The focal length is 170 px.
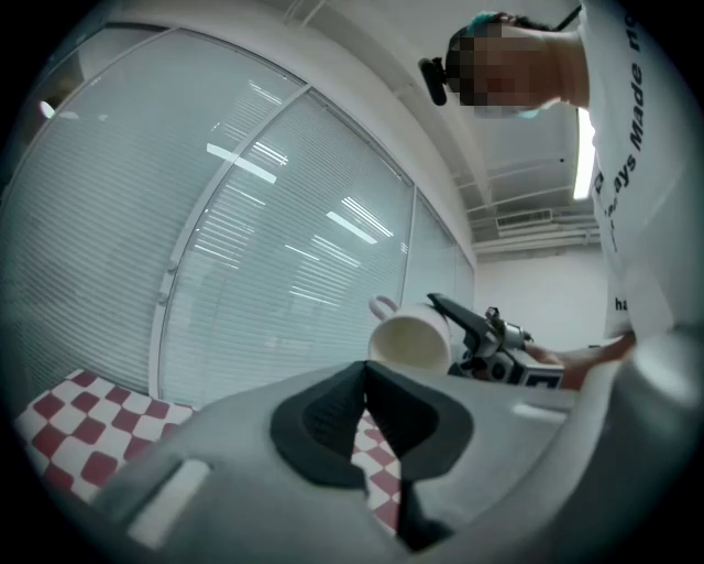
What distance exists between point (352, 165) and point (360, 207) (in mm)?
273

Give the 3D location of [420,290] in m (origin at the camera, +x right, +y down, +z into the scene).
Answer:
(0.494, 0.080, 1.243)

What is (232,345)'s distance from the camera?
18.06 inches

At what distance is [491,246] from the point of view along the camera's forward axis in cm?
233.7

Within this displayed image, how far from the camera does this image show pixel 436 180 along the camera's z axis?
1.615 m

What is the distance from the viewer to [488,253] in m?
2.657

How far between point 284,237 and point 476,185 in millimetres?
2750

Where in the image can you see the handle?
(383, 306)

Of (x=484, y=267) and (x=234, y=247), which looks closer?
(x=234, y=247)

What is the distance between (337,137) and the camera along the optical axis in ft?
2.618

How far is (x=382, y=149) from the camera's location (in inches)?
40.42

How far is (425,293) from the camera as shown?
1290 mm

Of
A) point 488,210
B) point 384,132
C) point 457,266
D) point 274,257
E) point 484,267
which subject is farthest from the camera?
point 484,267

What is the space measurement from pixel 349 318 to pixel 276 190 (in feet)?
2.140

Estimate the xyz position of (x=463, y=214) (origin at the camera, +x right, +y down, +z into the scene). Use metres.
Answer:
(1.698, -1.051, 2.291)

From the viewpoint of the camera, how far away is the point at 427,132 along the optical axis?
1.645 m

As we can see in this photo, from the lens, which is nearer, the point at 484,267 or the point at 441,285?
the point at 441,285

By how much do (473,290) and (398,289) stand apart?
2.235m
